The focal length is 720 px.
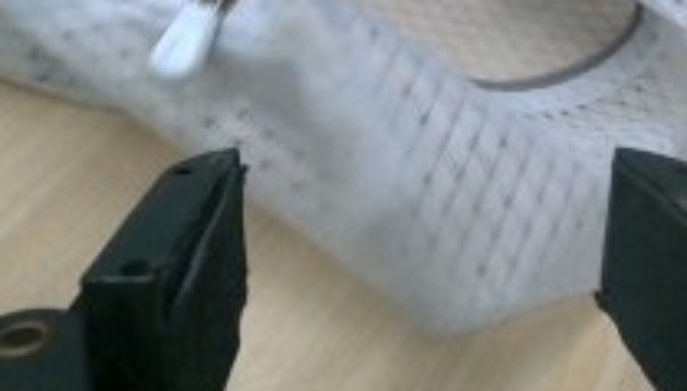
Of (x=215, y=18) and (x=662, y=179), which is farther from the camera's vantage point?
(x=215, y=18)

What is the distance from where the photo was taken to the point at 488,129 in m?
0.166

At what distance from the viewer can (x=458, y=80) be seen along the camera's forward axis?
170 mm

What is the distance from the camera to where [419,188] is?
163 mm

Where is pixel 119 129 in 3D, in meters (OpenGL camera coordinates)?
(-0.062, 0.019, -0.201)

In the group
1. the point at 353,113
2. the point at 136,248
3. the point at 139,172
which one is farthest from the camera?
the point at 139,172

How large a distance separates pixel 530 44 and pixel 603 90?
0.026 meters

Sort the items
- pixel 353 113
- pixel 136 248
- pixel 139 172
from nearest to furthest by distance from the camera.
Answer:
pixel 136 248
pixel 353 113
pixel 139 172

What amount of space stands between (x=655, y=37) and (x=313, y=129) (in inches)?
4.60

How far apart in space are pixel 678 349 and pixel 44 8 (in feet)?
0.531

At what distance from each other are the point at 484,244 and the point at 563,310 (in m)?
0.030

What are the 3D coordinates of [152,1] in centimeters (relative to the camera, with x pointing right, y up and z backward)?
(-4.7, 4.8, -17.6)

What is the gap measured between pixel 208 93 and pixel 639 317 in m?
0.118

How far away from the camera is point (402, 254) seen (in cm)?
16.8

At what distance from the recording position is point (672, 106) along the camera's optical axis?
0.662 ft

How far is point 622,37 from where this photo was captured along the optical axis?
21.7 centimetres

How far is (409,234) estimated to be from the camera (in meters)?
0.165

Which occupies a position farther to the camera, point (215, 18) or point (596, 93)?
point (596, 93)

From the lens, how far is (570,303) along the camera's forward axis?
179mm

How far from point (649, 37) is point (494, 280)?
3.97 inches

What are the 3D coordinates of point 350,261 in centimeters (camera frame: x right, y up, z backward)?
(0.2, -1.6, -17.5)

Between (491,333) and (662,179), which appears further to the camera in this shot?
(491,333)

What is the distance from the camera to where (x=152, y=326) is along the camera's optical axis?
0.235ft
